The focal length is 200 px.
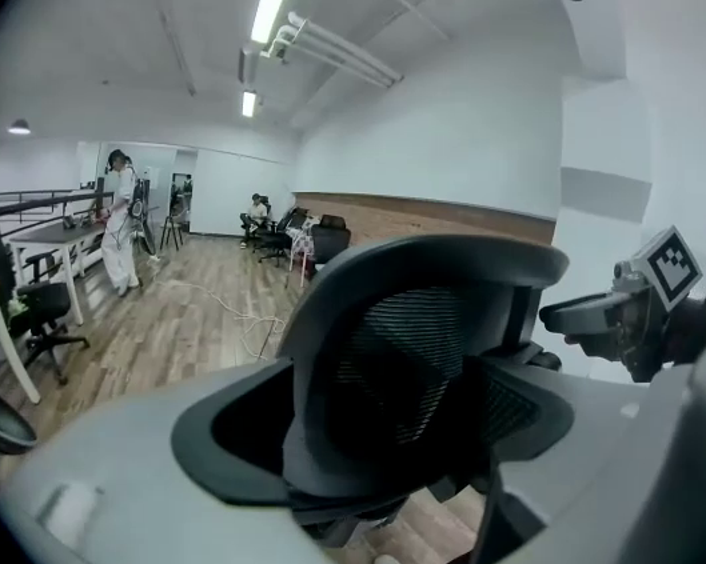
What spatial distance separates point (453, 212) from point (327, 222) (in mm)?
1693

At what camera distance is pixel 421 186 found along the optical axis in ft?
4.922

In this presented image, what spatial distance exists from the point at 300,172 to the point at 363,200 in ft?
9.658

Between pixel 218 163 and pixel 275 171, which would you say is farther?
pixel 275 171

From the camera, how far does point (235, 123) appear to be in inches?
150.53

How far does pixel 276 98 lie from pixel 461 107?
3814 mm

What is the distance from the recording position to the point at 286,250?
13.530ft

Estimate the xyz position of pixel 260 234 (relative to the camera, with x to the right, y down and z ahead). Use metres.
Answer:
(-1.966, -0.986, 4.079)

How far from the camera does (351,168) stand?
2.454 meters

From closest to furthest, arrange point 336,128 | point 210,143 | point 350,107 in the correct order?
1. point 350,107
2. point 336,128
3. point 210,143

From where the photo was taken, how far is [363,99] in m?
2.163

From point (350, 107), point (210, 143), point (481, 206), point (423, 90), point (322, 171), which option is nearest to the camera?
point (481, 206)

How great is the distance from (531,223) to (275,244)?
407.9cm

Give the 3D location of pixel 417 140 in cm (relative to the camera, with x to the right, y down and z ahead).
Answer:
(54.2, -126.3, 147.7)

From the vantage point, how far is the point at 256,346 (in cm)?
174.1

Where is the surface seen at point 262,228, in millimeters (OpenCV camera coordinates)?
(-2189, -1239, 4589)

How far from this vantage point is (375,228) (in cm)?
224.9

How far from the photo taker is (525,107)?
2.265ft

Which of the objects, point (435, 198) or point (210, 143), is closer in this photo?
point (435, 198)

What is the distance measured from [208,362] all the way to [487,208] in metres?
2.345

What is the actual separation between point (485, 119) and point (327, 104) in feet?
10.869

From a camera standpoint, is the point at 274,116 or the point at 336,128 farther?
the point at 274,116

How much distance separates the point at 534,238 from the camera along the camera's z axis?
90.6 centimetres
